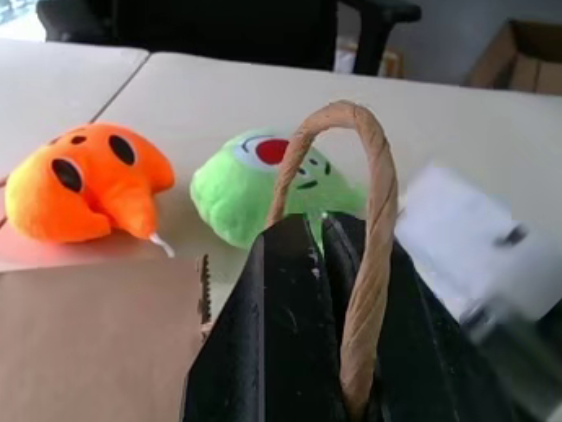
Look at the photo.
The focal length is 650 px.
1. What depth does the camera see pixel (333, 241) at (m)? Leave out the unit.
0.079
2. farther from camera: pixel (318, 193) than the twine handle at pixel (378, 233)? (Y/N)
Y
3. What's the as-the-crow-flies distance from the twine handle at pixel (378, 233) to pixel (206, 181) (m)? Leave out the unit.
0.265
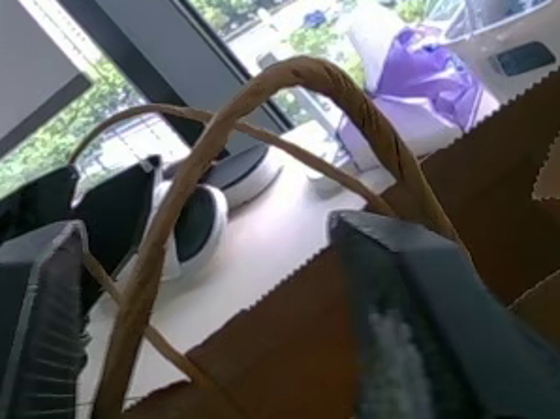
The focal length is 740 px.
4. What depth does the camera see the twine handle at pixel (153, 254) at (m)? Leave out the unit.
0.117
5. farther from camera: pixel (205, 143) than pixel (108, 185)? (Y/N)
N
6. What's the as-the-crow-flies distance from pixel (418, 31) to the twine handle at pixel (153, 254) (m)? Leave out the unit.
0.577
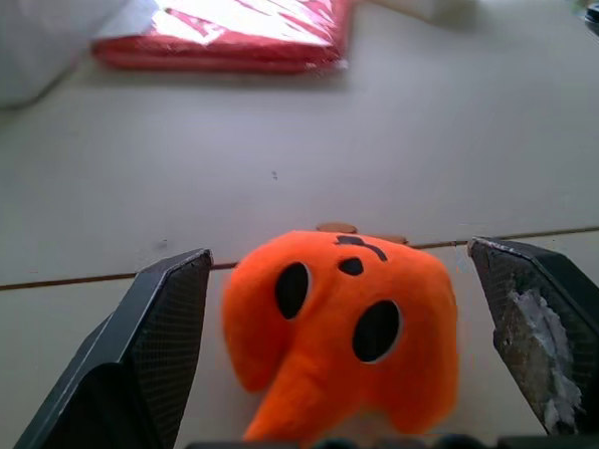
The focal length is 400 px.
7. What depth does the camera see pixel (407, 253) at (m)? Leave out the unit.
0.145
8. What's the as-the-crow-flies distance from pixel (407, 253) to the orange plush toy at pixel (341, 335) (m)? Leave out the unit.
0.040
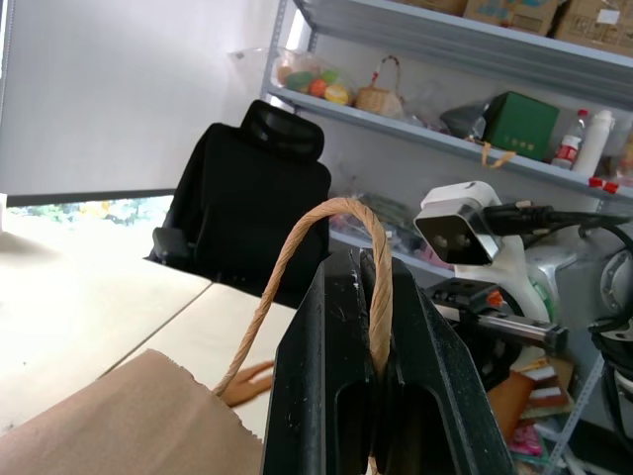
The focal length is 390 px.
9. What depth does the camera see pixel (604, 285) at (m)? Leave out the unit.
0.266
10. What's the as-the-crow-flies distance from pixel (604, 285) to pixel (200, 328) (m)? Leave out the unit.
0.440
